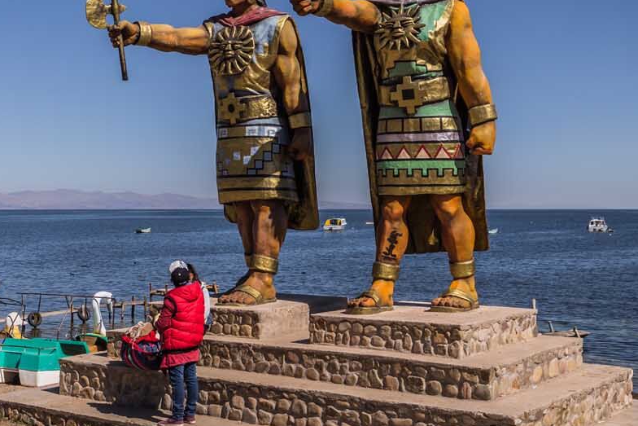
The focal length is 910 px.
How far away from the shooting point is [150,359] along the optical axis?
9.11 metres

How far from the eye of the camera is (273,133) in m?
9.99

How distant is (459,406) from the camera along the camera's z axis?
781 cm

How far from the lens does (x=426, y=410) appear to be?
7861 mm

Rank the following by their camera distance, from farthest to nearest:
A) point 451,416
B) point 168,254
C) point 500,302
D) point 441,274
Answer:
point 168,254, point 441,274, point 500,302, point 451,416

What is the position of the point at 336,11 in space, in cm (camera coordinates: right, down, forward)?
(16, -191, 862)

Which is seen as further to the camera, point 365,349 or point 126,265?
point 126,265

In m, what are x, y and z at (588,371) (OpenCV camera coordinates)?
(2.72, 1.60, 9.61)

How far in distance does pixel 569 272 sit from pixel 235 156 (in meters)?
49.5

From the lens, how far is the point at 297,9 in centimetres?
833

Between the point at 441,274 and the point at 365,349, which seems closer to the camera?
the point at 365,349

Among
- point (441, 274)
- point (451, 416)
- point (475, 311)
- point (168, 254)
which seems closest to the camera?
point (451, 416)

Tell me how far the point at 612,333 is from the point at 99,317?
17.6 m

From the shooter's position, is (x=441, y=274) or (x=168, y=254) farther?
(x=168, y=254)

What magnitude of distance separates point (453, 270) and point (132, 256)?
66.1m

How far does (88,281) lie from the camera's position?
48.6 metres

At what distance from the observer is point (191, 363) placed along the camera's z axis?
29.3 feet

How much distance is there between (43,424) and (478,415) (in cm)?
498

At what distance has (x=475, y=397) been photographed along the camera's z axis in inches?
314

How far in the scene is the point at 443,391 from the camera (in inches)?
321

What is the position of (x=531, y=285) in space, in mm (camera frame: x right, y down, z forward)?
(10855, 3680, 48145)

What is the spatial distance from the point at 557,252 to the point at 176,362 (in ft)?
237

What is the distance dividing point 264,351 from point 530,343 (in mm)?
2656
